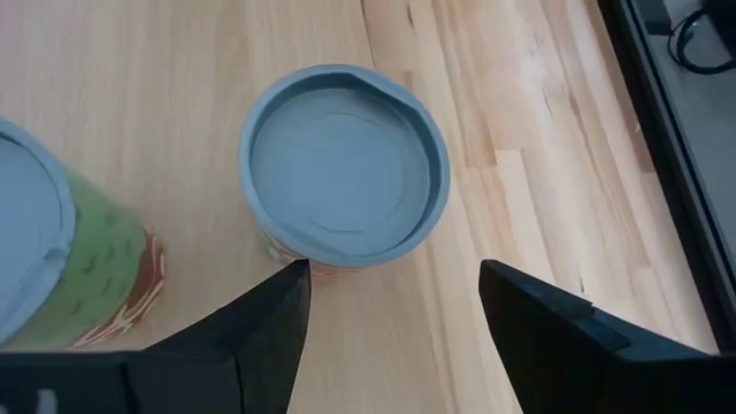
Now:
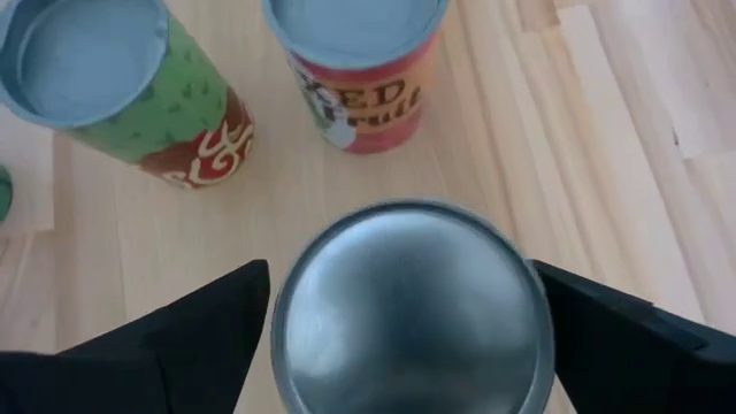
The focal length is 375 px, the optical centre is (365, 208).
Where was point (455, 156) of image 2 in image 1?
[397, 291]
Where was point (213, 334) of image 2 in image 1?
on the gripper
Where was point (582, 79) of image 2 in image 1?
[513, 222]
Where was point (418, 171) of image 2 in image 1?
[358, 305]
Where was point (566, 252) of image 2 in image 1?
[492, 396]
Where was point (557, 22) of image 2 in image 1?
[494, 162]
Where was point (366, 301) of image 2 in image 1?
out of view
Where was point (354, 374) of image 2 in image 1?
out of view
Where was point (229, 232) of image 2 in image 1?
hidden
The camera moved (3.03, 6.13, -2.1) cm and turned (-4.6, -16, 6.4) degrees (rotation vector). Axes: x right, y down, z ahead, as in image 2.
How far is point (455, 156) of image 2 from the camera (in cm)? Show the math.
Match in image 1: (397, 291)
Lens distortion: small
With the camera's turn undone = (397, 291) rotated by (4.6, 16, -6.4) degrees = (515, 254)
Parallax in y = 254 - 156 = 98 px
Pixels from centre = 254 - 208 = 46 px
Depth = (focal length * move down - pixels from centre * move ahead) / parallax = (375 * 6.13 - 46 * (-2.1)) / 98 = (2298.75 - (-96.6)) / 98 = 2395.35 / 98 = 24.4 cm
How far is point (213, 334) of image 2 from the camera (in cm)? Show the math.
Match in image 1: it moves with the camera, so can't triangulate
Depth ≈ 7.3 cm
